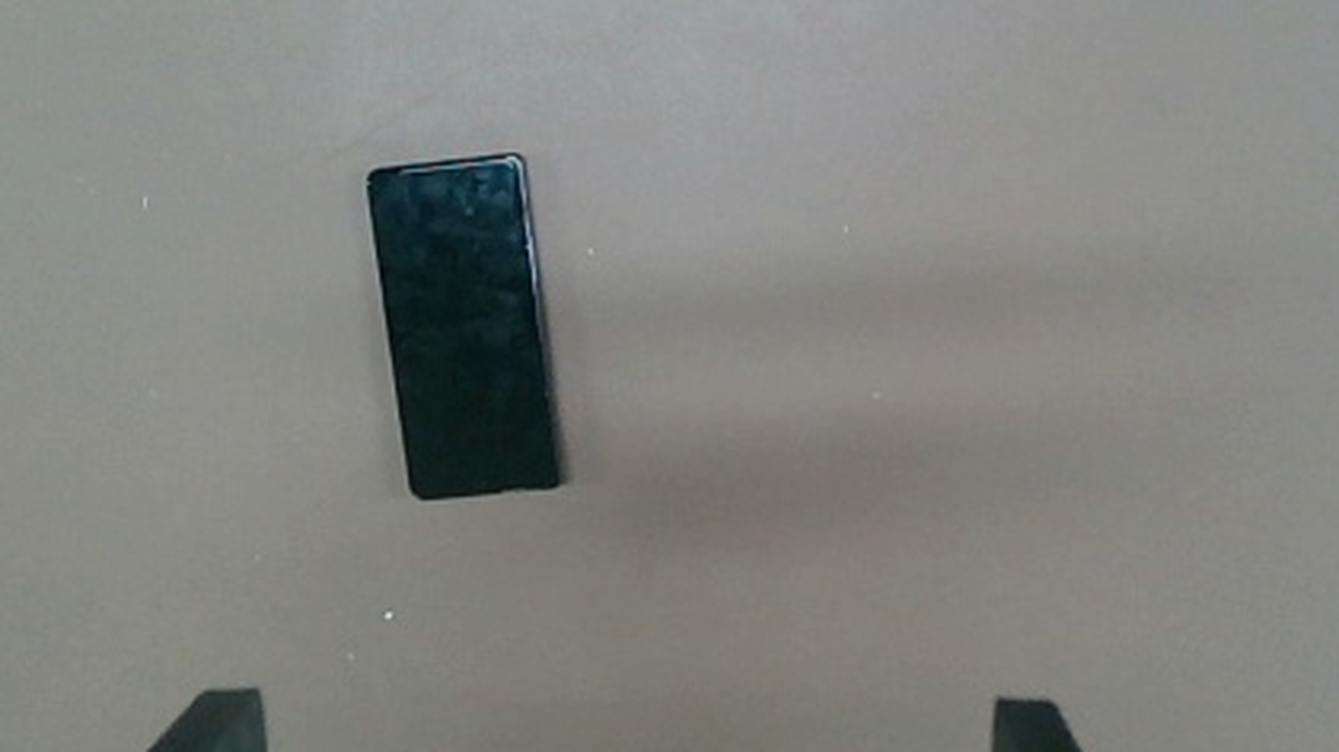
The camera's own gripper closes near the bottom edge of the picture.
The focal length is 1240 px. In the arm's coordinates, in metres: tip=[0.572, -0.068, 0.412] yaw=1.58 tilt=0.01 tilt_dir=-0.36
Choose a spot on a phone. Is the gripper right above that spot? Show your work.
Phone: pixel (454, 243)
Spot straight below the gripper: (693, 296)
Gap right in the picture ~ -0.109 m
Gap up in the picture ~ 0.027 m
Picture right, in the arm's axes = (cos(yaw), sin(yaw)) = (cos(1.58), sin(1.58)) = (-0.009, 1.000)
Picture up, in the arm's axes = (-sin(yaw), cos(yaw)) = (-1.000, -0.009)
Move = gap right * picture right + gap up * picture up = -0.109 * (-0.009, 1.000) + 0.027 * (-1.000, -0.009) = (-0.026, -0.109) m
Goal = tip + move = (0.572, -0.068) + (-0.026, -0.109) = (0.546, -0.177) m
Distance to move = sqrt((-0.026)**2 + (-0.109)**2) = 0.112 m
Lined up (within 0.02 m)? 0.112 >= 0.02, so no
